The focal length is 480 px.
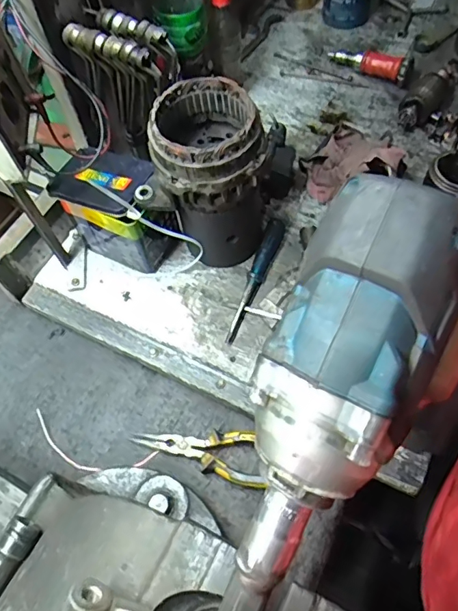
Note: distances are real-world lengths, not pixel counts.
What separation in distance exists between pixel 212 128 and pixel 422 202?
486 mm

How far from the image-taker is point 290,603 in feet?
0.98

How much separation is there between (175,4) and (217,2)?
91 millimetres

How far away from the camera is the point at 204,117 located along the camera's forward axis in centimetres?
59.1

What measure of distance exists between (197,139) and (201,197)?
0.10 m

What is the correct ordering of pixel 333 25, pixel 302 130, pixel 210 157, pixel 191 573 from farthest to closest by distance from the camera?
pixel 333 25, pixel 302 130, pixel 210 157, pixel 191 573

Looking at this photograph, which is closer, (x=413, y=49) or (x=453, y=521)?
(x=453, y=521)

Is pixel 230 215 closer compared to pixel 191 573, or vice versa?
pixel 191 573

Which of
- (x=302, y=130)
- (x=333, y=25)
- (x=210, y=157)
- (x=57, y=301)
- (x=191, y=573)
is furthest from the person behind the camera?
(x=333, y=25)

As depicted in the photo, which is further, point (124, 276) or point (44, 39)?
point (124, 276)

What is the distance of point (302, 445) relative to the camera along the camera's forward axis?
7.03 inches

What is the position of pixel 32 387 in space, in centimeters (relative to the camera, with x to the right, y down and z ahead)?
(-27.3, 11.3, 67.8)

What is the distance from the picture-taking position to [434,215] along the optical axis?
0.529 feet

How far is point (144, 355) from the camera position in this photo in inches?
25.83

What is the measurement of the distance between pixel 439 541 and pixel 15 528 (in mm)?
450

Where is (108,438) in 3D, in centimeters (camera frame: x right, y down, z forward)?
(-15.5, 17.0, 63.3)

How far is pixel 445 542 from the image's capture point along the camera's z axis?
54.0cm

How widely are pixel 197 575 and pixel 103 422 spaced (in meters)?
0.37

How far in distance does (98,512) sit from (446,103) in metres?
0.82

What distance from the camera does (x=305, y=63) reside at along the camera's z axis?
35.79 inches

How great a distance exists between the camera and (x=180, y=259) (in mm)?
718

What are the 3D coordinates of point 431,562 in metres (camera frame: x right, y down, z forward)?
(0.231, 0.292, 0.566)

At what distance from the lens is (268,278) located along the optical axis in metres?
0.69
